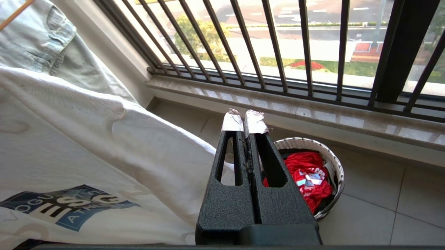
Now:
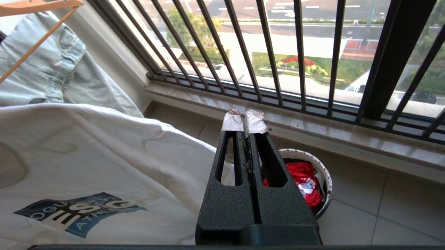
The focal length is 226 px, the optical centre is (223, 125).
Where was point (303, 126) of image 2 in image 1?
[310, 114]
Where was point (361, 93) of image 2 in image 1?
[372, 78]
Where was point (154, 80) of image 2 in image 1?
[155, 74]
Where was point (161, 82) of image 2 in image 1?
[162, 76]
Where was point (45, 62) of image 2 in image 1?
[31, 42]
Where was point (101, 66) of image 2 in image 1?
[99, 57]
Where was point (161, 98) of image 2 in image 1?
[162, 93]
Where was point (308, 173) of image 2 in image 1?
[317, 162]
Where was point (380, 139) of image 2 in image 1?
[397, 125]
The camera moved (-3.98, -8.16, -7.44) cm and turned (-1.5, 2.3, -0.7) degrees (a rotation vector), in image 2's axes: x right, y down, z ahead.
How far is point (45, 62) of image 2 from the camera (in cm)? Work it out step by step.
In image 1: (31, 42)
Lens distortion: small
With the camera's turn undone = (31, 42) rotated by (1.5, -2.3, 0.7) degrees = (14, 30)
Shift in y = 30 - 62 = -32 px
Pixels from centre = 30 - 125 = -95 px
Depth = (focal length × move down - pixels from centre × move ahead) / shift = (226 × (-8.16) - (-95) × (-7.44)) / (-32) = (-1844.16 - 706.8) / (-32) = -2550.96 / (-32) = 79.7 cm
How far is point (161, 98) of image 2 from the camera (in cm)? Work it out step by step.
In image 1: (162, 93)
Lens distortion: small
With the camera's turn undone = (162, 93) rotated by (1.5, -2.3, 0.7) degrees = (152, 86)
Shift in y = 86 - 98 = -12 px
Pixels from centre = 86 - 125 = -39 px
Depth = (focal length × move down - pixels from centre × move ahead) / shift = (226 × (-8.16) - (-39) × (-7.44)) / (-12) = (-1844.16 - 290.16) / (-12) = -2134.32 / (-12) = 177.9 cm
